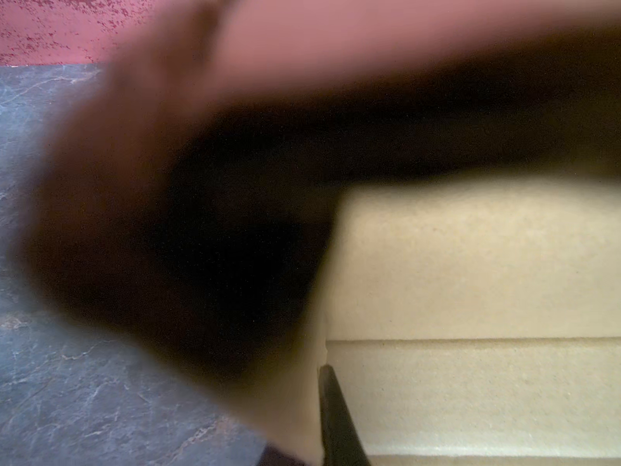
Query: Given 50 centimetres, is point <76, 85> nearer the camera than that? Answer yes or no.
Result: yes
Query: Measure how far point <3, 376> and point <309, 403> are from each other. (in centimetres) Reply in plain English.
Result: Measured point to point, point <3, 376> and point <309, 403> are 18.8 centimetres apart.
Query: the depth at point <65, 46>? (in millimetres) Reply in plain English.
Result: Along the camera's viewing axis, point <65, 46> is 352 millimetres out.
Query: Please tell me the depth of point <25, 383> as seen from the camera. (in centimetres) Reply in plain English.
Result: From the viewpoint of this photo, point <25, 383> is 15.9 centimetres away.
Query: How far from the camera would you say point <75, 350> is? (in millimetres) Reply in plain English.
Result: In this image, the depth of point <75, 350> is roughly 166 millimetres.
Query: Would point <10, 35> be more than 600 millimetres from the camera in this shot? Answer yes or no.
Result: no
